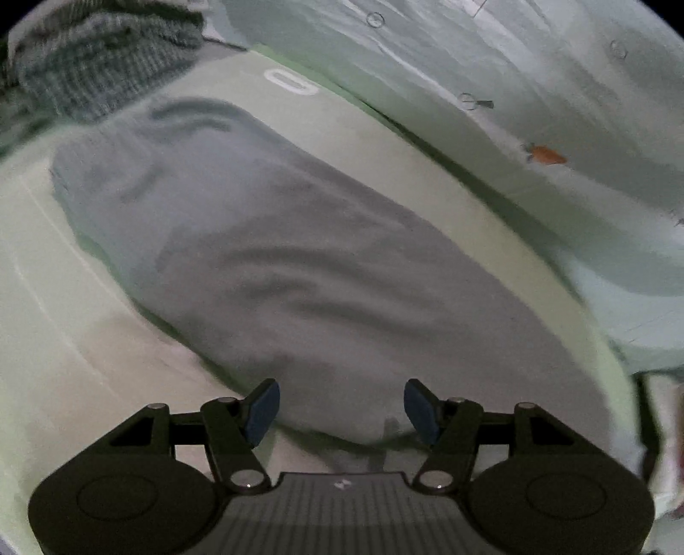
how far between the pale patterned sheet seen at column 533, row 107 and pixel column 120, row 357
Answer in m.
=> 0.536
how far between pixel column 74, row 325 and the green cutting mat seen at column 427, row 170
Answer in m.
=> 0.475
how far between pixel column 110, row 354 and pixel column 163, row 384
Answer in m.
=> 0.040
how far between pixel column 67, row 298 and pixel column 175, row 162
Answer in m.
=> 0.148
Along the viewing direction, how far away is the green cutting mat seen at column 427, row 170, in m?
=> 0.444
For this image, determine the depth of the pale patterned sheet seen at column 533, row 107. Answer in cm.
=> 32.2
